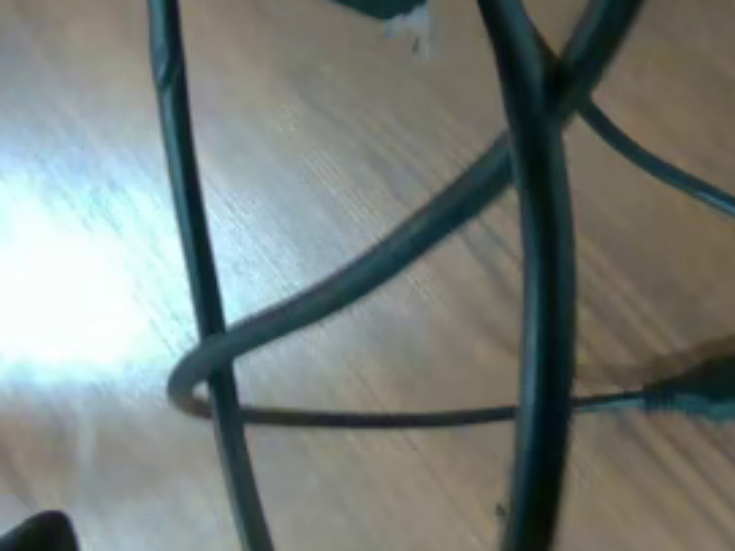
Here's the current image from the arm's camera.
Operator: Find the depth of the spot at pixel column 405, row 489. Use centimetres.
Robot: Roughly 35.1 centimetres.
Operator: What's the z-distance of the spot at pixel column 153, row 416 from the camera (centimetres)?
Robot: Roughly 42.9 centimetres.
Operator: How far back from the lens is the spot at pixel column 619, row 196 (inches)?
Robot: Roughly 12.7 inches.
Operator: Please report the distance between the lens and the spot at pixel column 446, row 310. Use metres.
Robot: Roughly 0.354 metres.
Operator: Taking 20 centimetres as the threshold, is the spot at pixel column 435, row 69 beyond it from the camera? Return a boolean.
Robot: True
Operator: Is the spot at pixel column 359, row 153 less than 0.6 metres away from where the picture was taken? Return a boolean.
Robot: True
